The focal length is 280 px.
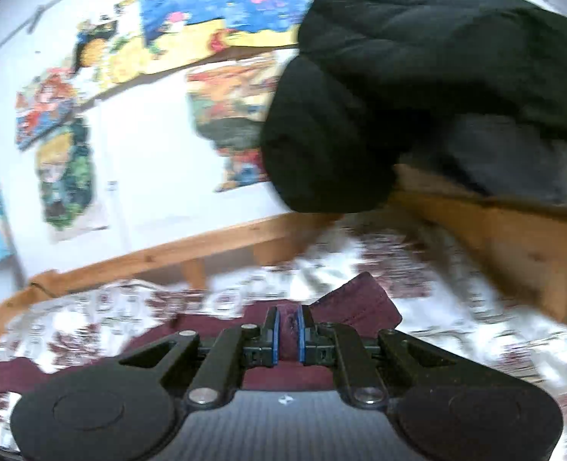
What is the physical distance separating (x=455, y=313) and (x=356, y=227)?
0.859ft

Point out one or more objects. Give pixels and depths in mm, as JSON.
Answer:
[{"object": "dark padded jacket", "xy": [417, 87], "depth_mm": 252}]

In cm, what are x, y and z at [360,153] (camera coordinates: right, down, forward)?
(10.9, -11.1, 38.5)

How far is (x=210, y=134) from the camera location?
69.7 cm

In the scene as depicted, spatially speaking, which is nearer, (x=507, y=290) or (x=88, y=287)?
(x=507, y=290)

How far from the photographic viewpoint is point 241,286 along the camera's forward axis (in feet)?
2.112

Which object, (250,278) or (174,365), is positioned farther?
(250,278)

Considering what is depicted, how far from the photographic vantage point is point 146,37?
0.614 metres

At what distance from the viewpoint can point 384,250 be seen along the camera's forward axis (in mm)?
484

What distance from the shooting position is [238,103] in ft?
2.255

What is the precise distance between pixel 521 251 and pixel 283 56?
28.23 inches

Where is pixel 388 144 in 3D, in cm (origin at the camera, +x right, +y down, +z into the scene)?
(15.4, -12.8, 38.2)

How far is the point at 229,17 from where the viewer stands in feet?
2.062

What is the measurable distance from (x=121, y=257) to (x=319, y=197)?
0.551 metres

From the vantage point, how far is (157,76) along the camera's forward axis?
65.4cm

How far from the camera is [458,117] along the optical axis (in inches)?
10.70

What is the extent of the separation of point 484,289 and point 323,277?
0.919 ft

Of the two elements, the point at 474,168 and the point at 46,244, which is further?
the point at 46,244
